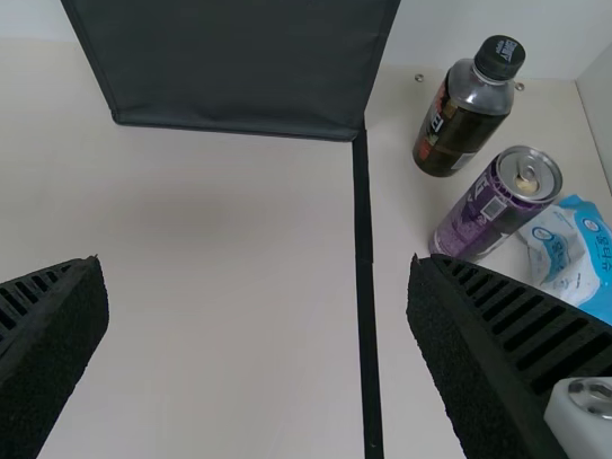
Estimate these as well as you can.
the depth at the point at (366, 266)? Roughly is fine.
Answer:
Approx. 0.47 metres.
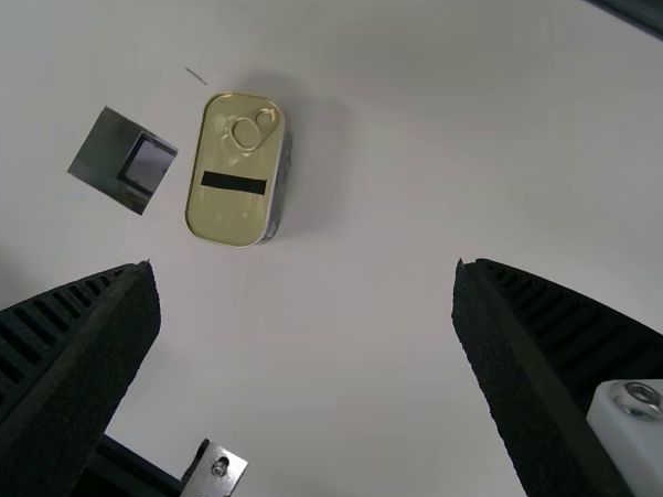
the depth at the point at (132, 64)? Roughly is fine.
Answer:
Approx. 0.34 metres.
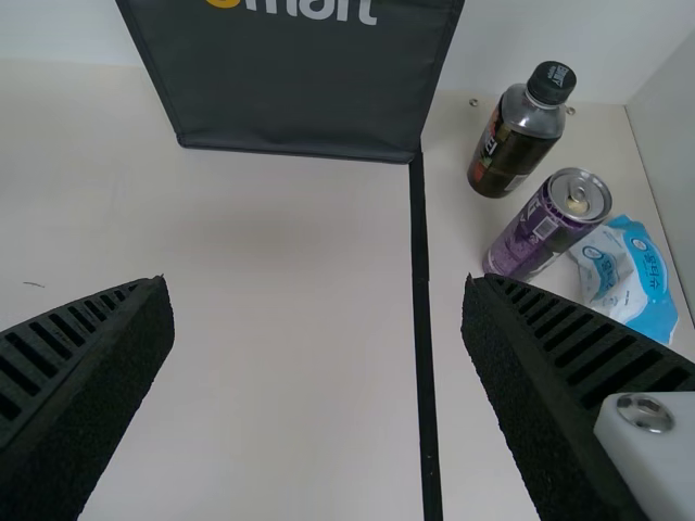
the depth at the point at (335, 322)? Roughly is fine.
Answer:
Approx. 0.45 metres.
